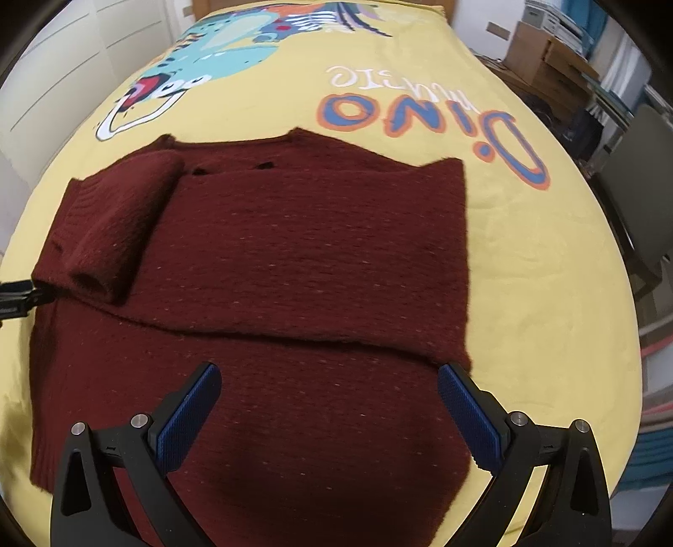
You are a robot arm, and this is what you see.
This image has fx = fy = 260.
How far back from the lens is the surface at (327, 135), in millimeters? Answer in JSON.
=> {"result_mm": 256}
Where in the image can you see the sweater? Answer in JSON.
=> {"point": [295, 253]}
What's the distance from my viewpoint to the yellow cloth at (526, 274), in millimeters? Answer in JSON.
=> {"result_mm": 200}
